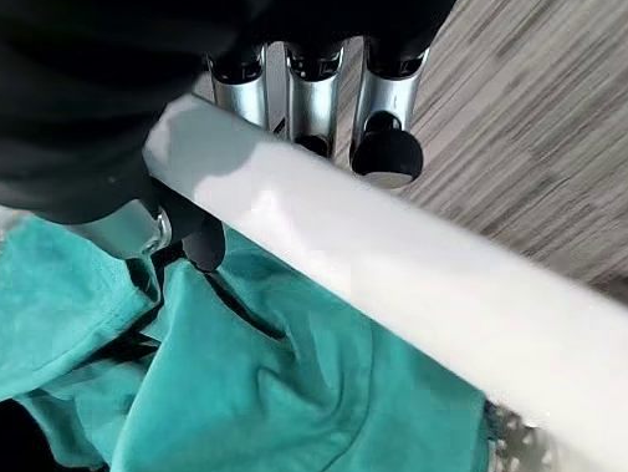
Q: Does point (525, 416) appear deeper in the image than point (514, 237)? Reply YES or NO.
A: NO
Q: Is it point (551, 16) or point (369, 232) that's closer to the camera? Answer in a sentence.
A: That would be point (369, 232).
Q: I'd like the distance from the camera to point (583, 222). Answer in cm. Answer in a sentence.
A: I'd estimate 59.8 cm.
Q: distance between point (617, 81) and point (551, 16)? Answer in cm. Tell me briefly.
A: approx 14.5 cm
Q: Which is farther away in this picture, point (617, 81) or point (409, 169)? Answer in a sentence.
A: Point (617, 81) is deeper.
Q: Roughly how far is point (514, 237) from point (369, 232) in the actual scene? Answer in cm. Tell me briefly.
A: Best guess: 63.6 cm.
